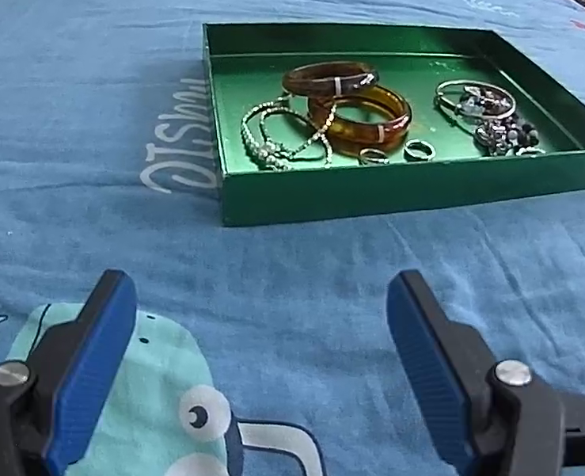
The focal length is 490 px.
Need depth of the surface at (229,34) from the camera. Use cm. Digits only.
39.5

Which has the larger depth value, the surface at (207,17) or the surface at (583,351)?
surface at (207,17)

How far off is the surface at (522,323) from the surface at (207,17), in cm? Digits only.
43.1

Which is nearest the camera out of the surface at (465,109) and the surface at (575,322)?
surface at (575,322)

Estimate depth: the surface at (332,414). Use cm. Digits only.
19.6

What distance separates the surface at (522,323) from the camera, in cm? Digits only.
22.8

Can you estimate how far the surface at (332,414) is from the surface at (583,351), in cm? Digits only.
13.2

